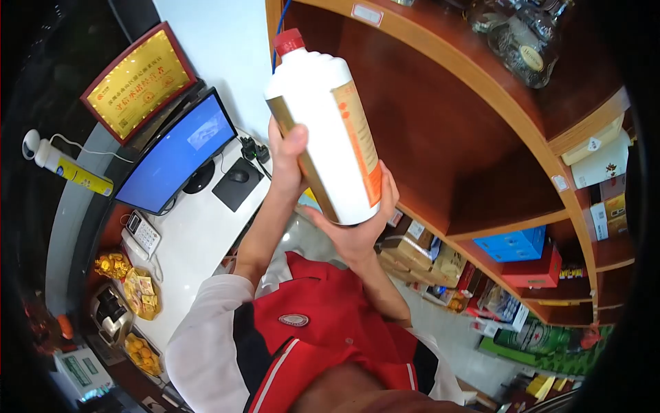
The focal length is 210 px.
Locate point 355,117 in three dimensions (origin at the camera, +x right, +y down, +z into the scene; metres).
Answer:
(0.036, -0.075, 0.196)

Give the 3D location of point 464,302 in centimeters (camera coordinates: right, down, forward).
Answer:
(117.4, 87.4, 124.0)

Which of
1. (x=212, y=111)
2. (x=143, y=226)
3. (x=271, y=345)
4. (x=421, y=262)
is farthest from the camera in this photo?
(x=421, y=262)

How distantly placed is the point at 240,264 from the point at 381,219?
11.11 inches

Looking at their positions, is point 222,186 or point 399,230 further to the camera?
point 399,230

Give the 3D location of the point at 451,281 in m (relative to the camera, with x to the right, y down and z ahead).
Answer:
(0.699, 0.461, 0.892)

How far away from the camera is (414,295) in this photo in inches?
57.77

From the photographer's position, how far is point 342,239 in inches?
11.44

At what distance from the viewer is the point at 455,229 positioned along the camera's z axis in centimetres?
59.3

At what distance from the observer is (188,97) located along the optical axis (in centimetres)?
65.2

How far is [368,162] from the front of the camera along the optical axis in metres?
0.222

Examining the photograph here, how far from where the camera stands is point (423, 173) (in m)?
0.644

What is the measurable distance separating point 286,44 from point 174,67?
0.662 m

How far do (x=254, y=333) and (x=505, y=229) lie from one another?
72.7 centimetres

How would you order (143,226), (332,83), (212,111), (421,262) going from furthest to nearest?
(421,262), (143,226), (212,111), (332,83)

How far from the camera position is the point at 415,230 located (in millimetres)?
922

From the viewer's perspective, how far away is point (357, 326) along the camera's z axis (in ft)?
0.938

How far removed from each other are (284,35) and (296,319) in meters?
0.361

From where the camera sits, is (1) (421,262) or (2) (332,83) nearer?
(2) (332,83)

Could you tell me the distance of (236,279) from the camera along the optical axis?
0.301 m

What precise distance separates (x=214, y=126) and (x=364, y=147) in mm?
649

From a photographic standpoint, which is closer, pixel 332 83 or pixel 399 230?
pixel 332 83

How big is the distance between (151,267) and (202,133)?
628 mm
